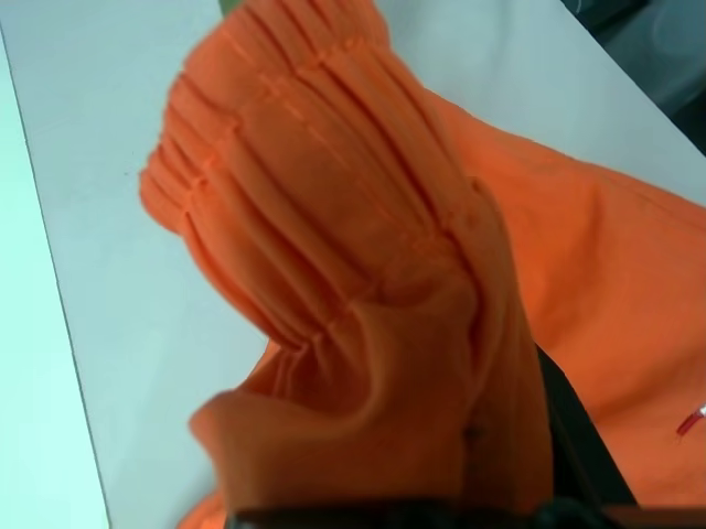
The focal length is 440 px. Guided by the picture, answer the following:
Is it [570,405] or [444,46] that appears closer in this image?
[570,405]

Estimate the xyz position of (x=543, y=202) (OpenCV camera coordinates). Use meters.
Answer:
(0.094, -0.032, 0.213)

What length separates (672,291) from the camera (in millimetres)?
197

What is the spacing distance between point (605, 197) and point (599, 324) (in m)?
0.06

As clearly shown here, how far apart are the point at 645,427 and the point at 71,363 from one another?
327mm

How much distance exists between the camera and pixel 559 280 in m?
0.21

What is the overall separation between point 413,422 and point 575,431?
2.6cm

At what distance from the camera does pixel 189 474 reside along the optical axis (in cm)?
25.3

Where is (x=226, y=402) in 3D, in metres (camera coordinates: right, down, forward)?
(-0.023, 0.025, 0.078)

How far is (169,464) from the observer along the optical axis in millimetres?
257

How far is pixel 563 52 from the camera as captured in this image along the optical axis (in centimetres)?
25.6

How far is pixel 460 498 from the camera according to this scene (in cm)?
7.5

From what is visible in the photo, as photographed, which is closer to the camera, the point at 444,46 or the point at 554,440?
the point at 554,440

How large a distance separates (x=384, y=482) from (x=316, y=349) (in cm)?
2.5

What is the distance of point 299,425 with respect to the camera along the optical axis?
75mm

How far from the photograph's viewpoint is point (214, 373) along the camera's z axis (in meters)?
0.26

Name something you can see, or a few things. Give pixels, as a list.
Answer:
- fabric [331,276]

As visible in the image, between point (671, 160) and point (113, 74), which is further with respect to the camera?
point (113, 74)
